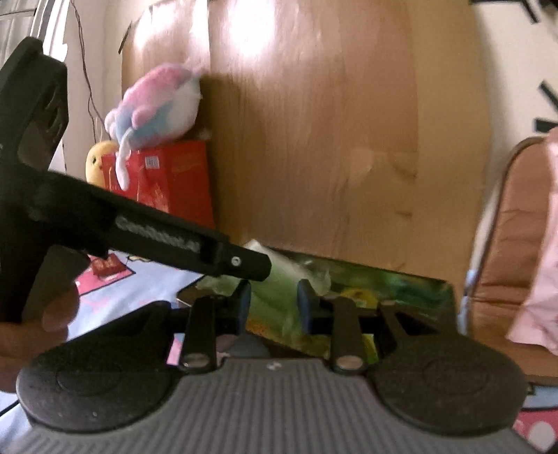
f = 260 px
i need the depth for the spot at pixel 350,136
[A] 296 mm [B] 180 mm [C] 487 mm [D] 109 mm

[A]

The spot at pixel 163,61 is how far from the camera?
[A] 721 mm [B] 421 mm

[B]

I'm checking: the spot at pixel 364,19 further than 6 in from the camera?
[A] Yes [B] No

[A]

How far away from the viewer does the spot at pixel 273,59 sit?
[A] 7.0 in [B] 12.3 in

[B]

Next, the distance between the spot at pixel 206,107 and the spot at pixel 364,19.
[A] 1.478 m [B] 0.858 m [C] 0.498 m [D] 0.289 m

[D]

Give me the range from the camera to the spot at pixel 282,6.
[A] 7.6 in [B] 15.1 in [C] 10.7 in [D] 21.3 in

[C]

